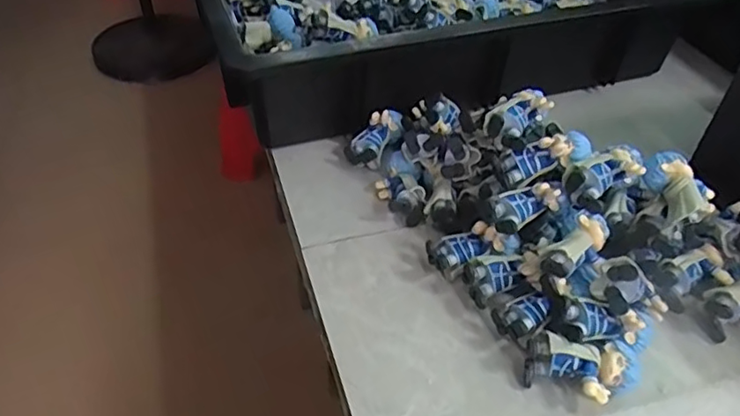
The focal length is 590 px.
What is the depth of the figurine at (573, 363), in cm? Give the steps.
Edge pixels: (523, 361), (638, 374)
Real size: about 6.5 cm
Size in the image = sqrt((638 - 523)^2 + (374 - 361)^2) = 116 px
Depth = focal length * real size / size in the image = 590 * 6.5 / 116 = 33.1 cm
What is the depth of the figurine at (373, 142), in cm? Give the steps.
Edge pixels: (397, 111), (354, 165)
Real size: about 5.5 cm
Size in the image = sqrt((397 - 354)^2 + (165 - 111)^2) = 69 px
Depth = focal length * real size / size in the image = 590 * 5.5 / 69 = 47.0 cm
